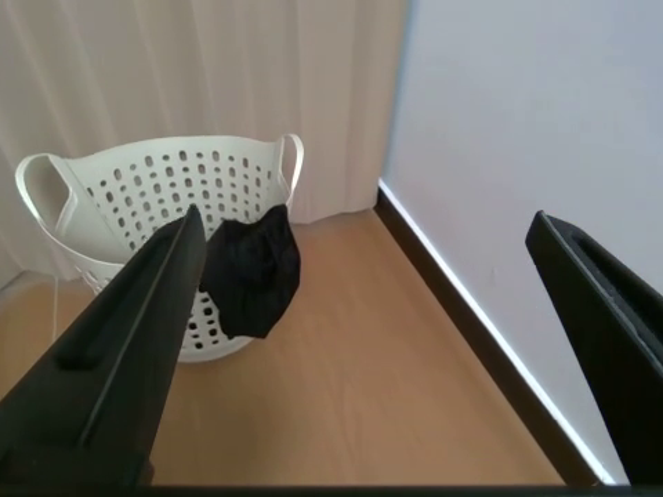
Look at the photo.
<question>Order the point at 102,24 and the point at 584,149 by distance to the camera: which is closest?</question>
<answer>The point at 584,149</answer>
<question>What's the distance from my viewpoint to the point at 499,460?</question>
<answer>Roughly 78.5cm</answer>
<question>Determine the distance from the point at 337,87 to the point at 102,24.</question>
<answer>Roughly 44.3cm</answer>
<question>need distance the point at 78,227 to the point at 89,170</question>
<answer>Roughly 10.9cm</answer>
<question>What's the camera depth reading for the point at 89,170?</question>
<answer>Roughly 85.1cm</answer>
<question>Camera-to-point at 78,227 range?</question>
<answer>Roughly 83.0cm</answer>
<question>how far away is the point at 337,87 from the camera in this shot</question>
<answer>Roughly 95.4cm</answer>
